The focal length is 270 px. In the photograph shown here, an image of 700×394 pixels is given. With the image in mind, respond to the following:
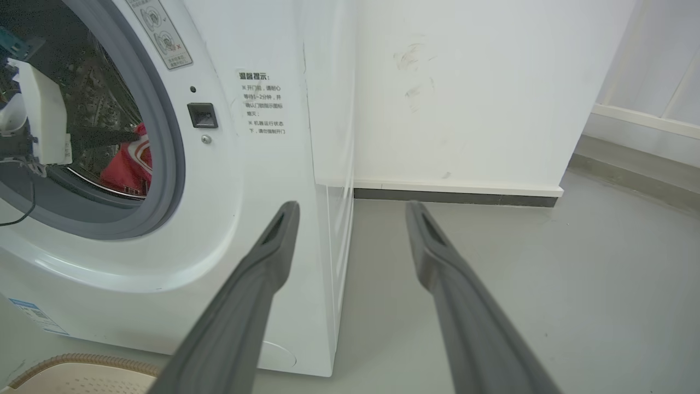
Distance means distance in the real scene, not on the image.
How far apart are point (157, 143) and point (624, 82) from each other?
1.618 m

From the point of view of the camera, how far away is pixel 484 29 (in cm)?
66.9

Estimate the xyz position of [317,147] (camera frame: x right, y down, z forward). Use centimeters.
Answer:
(-2.8, -4.1, 24.0)

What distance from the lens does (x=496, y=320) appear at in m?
0.064

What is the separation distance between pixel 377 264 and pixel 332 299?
1.149 ft

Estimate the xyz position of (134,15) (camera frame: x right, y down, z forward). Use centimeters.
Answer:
(-16.4, -13.6, 19.9)

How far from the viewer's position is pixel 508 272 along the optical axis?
27.09 inches

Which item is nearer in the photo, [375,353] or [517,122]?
[375,353]

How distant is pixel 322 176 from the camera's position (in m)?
0.273

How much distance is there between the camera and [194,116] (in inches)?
9.34

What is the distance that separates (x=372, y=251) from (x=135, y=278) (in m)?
0.535

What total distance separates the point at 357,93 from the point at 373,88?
4.7cm

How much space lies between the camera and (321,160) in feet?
0.859

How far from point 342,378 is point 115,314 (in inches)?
15.80

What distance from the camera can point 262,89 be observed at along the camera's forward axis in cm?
20.1

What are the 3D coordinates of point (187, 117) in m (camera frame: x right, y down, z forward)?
(-0.146, -0.069, 0.242)

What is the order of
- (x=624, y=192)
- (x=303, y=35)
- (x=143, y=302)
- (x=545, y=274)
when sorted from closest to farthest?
(x=303, y=35), (x=143, y=302), (x=545, y=274), (x=624, y=192)

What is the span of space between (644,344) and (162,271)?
905mm

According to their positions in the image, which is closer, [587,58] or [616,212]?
[587,58]

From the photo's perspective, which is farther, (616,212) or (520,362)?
(616,212)

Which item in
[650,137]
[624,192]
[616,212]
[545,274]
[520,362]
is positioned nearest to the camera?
[520,362]

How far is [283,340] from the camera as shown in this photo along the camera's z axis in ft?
1.333

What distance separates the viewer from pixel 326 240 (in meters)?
0.308
